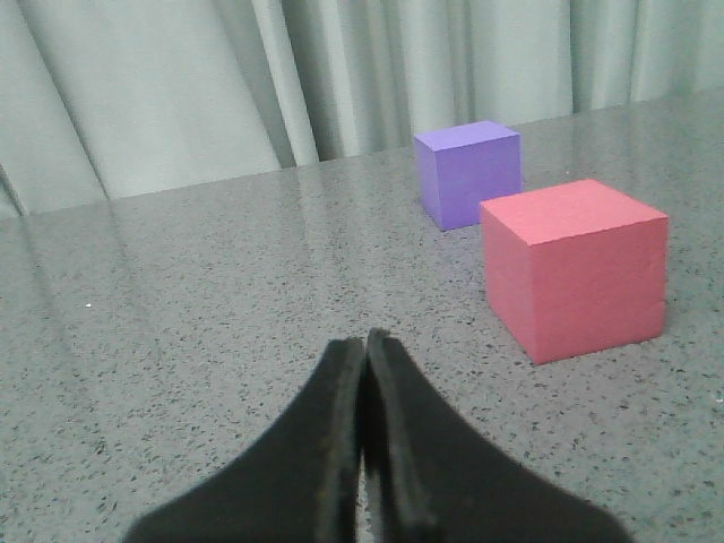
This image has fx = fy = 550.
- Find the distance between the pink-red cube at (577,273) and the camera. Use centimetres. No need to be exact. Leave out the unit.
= 23
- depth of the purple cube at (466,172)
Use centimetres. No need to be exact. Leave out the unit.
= 38
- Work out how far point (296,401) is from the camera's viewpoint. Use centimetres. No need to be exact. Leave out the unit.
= 9
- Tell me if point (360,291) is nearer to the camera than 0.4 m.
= yes
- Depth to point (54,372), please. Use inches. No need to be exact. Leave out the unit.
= 12
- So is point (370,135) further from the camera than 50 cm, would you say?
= yes
